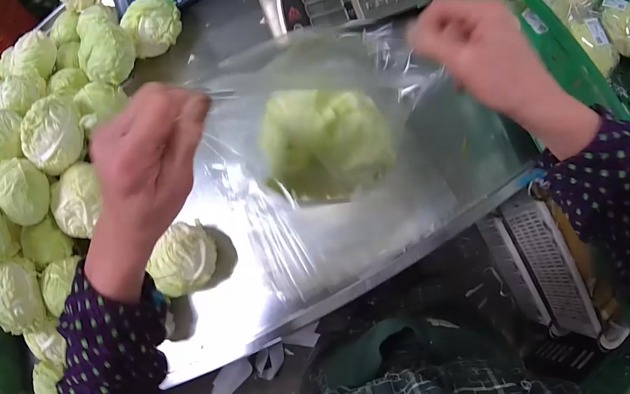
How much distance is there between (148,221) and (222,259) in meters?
0.372

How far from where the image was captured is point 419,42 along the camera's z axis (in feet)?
0.744

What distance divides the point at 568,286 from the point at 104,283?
107.1 centimetres

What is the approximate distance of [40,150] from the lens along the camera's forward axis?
1.475 ft

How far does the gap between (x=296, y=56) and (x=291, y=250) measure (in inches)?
14.13

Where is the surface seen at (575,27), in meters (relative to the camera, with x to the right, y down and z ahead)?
(0.490, -0.313, 0.455)

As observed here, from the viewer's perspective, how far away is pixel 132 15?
1.849ft

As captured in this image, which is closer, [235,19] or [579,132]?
[579,132]

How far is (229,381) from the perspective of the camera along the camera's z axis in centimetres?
123.4

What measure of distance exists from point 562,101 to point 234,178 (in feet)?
1.643

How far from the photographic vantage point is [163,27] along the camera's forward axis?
0.599 metres

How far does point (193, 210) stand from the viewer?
60.5cm

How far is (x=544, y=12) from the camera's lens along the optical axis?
0.345 m

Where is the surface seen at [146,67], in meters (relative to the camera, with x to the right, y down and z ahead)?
(-0.393, -0.288, 0.689)

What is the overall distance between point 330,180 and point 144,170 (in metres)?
0.198

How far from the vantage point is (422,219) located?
543 mm

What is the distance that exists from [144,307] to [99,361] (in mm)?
64

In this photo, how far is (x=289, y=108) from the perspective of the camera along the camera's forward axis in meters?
0.315

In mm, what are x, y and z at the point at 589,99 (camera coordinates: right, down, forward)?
(365, -124, 340)
